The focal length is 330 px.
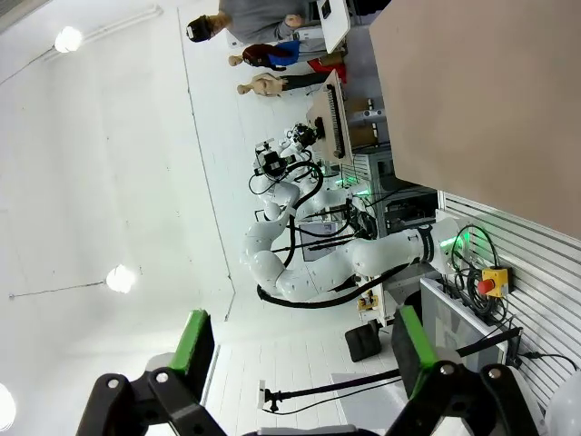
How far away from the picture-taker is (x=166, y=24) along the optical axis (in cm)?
423.7

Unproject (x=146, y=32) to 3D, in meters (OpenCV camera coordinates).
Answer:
(-2.303, -3.024, 4.227)

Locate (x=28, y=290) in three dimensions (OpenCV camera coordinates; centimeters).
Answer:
(-395.0, 99.8, 371.8)

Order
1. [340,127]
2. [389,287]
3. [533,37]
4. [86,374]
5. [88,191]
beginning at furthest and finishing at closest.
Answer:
[88,191] > [86,374] > [389,287] > [340,127] > [533,37]

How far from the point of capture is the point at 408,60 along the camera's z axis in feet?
2.805

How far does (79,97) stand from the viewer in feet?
14.300

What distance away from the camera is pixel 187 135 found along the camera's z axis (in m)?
4.750

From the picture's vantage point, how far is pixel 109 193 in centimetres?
482.2

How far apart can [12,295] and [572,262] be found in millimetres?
5423

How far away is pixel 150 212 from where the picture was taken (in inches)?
196.29

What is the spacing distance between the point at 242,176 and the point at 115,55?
295.4 centimetres

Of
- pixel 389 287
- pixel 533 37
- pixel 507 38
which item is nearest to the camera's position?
pixel 533 37

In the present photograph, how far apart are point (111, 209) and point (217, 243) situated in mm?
1908

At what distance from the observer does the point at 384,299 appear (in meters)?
2.253

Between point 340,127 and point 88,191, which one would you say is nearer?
point 340,127

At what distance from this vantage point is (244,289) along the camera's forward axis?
5.465m

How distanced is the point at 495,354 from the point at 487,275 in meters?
0.243

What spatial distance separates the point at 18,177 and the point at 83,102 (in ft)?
5.377

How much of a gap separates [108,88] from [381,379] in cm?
549.7

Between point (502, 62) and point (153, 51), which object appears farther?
point (153, 51)

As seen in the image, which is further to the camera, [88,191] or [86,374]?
[88,191]

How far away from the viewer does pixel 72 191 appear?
4.727 m

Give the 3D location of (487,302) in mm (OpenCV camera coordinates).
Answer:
(610, 247, 880)
